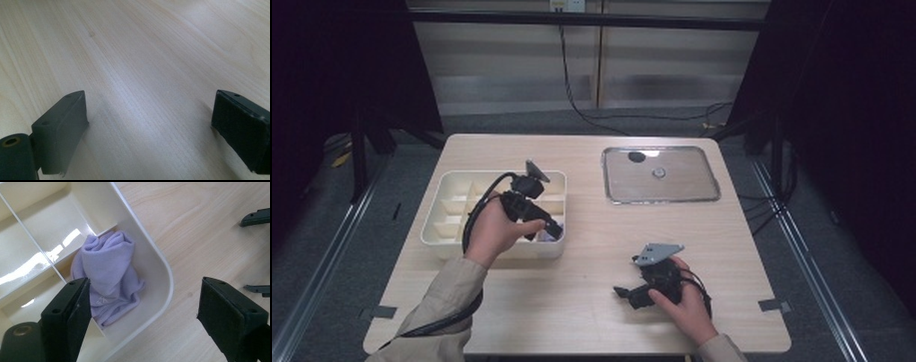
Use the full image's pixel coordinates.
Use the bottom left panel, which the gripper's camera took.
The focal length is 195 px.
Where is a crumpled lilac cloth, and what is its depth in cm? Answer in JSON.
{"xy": [109, 276], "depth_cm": 14.2}
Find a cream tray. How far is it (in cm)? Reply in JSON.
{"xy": [161, 267], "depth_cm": 13.1}
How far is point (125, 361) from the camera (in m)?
0.196
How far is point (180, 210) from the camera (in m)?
0.223
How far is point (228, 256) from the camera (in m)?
0.239
